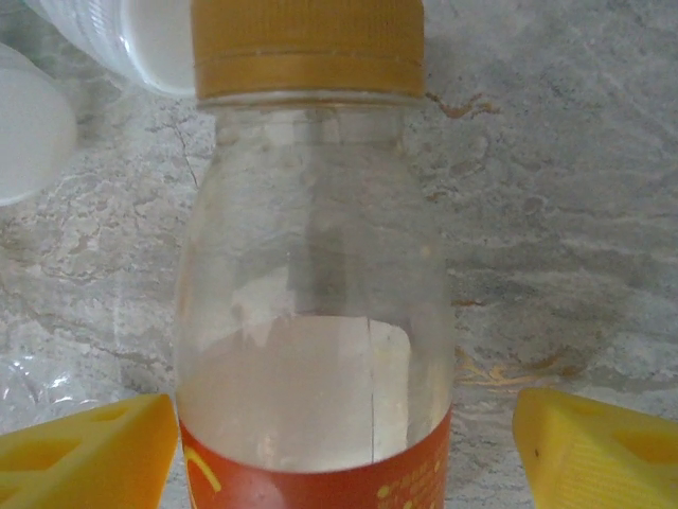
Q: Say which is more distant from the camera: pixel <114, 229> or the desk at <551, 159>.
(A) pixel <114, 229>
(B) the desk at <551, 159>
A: (A)
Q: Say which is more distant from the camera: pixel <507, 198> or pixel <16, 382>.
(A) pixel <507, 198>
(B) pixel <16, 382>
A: (B)
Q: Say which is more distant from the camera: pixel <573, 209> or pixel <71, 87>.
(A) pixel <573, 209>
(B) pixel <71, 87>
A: (B)
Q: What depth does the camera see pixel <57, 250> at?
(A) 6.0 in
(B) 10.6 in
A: (A)
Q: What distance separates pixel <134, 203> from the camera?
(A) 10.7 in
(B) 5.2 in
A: (B)
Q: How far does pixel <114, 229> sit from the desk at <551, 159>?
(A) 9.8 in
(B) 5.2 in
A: (B)
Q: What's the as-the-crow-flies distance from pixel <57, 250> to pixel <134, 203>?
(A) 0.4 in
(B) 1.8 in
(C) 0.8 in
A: (B)
